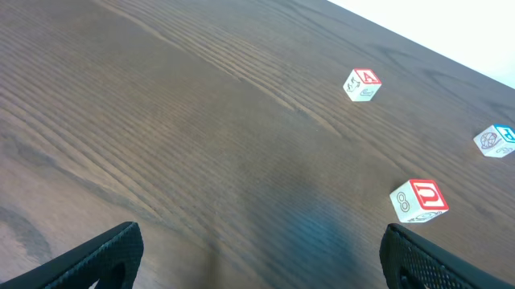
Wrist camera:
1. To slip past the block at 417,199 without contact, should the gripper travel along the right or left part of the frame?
left
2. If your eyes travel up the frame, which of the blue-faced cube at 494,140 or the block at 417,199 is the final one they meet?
the blue-faced cube
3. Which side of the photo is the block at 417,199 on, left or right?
right
